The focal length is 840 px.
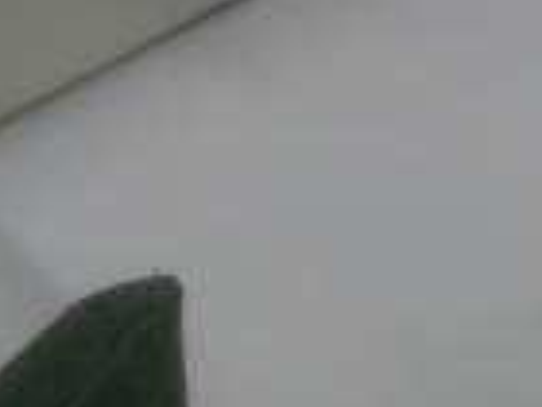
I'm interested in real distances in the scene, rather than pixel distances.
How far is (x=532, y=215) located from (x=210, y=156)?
0.130 m

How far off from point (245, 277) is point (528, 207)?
0.099 m

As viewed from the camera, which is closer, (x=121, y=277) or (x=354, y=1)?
(x=121, y=277)

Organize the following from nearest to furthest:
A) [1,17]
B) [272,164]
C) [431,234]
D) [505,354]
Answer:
[505,354], [431,234], [272,164], [1,17]

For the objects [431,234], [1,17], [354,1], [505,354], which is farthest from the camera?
[354,1]

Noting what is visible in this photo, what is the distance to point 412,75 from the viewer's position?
0.352 meters

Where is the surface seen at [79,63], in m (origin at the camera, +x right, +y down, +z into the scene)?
(-0.082, -0.061, 0.398)

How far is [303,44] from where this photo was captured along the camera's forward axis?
1.276ft

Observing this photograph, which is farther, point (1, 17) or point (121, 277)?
point (1, 17)

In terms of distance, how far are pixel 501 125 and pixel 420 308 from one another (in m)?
0.094

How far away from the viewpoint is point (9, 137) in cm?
38.2

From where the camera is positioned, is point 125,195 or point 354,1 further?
point 354,1

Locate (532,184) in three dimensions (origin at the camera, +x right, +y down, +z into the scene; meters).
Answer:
(0.092, -0.007, 0.287)

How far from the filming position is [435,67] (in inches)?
13.91

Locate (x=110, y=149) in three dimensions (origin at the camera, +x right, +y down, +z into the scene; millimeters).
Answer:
(-63, -21, 358)

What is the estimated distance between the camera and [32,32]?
1.244 feet

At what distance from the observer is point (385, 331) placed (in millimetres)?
255

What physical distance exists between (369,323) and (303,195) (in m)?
0.068

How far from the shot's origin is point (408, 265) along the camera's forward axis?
10.75 inches

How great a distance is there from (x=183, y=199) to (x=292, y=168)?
42 millimetres

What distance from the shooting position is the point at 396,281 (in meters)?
0.269

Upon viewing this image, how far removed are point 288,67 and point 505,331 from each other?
0.577ft

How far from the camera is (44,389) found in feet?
0.247
